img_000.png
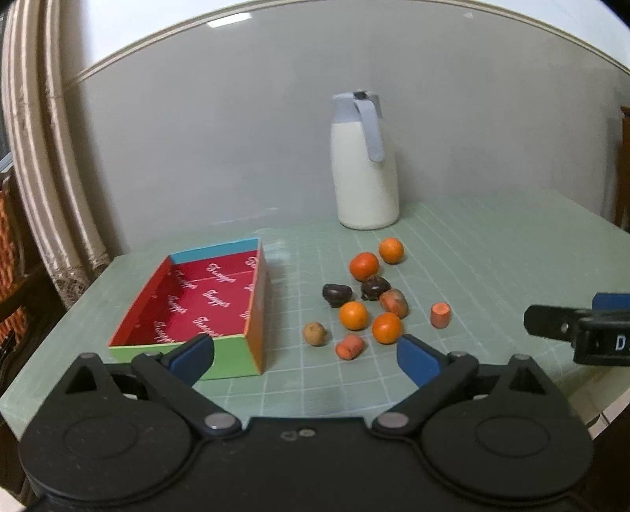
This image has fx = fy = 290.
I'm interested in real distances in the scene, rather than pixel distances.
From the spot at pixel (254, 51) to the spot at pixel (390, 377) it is 65.9 cm.
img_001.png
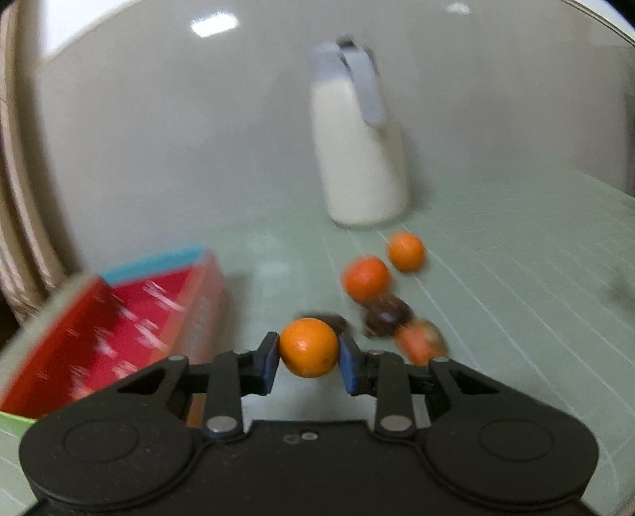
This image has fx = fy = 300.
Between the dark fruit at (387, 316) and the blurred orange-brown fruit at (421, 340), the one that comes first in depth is the blurred orange-brown fruit.
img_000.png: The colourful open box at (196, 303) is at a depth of 40.9 cm.
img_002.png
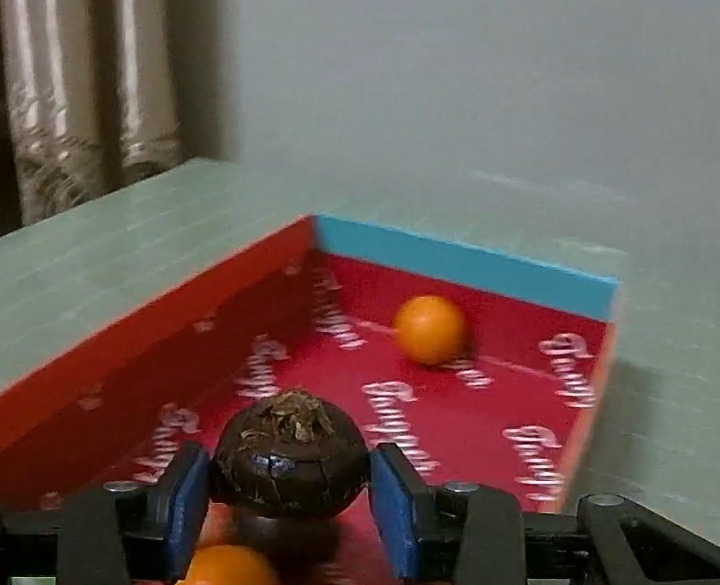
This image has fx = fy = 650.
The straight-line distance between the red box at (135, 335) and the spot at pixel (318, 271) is 12.7 cm.
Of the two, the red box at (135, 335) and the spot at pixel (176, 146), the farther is the spot at pixel (176, 146).
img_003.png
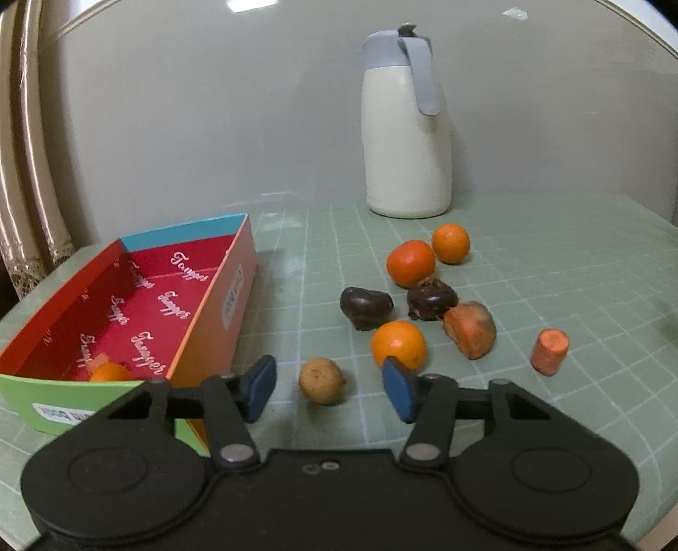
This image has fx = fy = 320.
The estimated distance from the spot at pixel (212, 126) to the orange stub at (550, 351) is 55.9 cm.
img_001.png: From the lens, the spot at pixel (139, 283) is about 31.1 cm away.
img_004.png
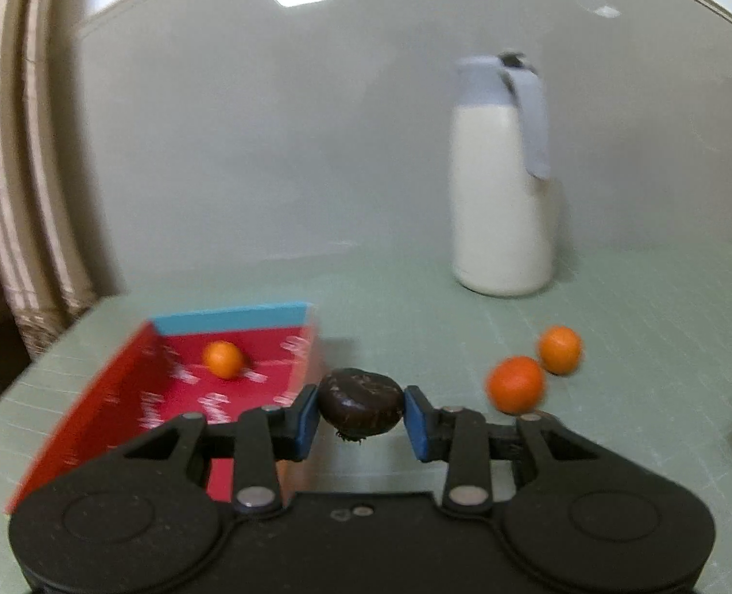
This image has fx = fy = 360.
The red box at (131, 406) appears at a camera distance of 24.3 cm.
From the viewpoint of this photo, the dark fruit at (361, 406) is 12.2 cm away.
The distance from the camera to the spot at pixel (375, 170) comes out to 47.2 cm.
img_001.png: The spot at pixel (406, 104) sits 46.0 cm from the camera.
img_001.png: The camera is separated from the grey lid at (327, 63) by 31.6 cm.
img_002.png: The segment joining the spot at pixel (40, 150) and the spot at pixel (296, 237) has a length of 44.2 cm.
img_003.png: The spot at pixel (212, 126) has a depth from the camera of 46.9 cm.
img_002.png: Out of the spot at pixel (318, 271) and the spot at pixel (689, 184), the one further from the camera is the spot at pixel (689, 184).
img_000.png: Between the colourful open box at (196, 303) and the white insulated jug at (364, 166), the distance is 35.6 cm.
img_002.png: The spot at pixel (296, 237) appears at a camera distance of 32.6 cm.
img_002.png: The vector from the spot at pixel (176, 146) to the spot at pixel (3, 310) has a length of 35.5 cm.
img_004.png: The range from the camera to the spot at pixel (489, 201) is 33.6 cm.
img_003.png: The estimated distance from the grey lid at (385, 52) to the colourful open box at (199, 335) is 37.8 cm.
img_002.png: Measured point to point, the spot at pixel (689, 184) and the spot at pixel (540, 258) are 13.9 cm apart.
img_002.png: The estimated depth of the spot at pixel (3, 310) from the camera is 35.1 cm.
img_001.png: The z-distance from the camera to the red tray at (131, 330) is 27.6 cm.
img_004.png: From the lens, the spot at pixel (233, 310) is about 29.3 cm away.
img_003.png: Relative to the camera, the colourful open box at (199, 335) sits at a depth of 14.9 cm.
